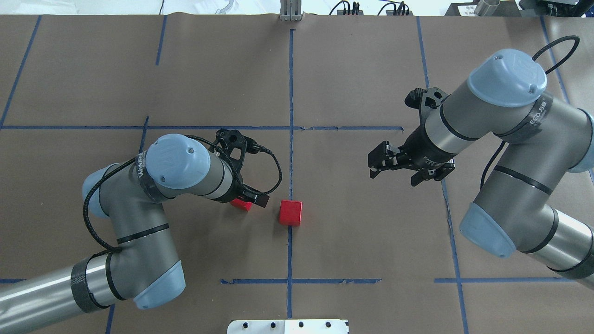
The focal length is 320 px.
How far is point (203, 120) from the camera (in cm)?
90.2
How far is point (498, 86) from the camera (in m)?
0.387
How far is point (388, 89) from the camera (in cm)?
94.3
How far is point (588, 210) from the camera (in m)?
0.822
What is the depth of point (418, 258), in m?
0.778
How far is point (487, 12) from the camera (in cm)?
107.3
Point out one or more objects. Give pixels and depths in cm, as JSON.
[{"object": "aluminium frame post", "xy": [289, 10], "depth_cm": 99.3}]
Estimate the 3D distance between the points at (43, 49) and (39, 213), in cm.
51.8
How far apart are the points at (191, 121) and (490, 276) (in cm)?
85.2
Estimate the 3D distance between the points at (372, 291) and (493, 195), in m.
0.412
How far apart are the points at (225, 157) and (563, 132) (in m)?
0.486
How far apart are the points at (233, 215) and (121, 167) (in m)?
0.368
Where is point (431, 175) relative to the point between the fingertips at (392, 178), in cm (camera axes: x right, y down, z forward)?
6.6, -0.7, -3.8
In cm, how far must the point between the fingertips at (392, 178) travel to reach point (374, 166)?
8.4
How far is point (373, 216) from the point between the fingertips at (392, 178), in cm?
17.8
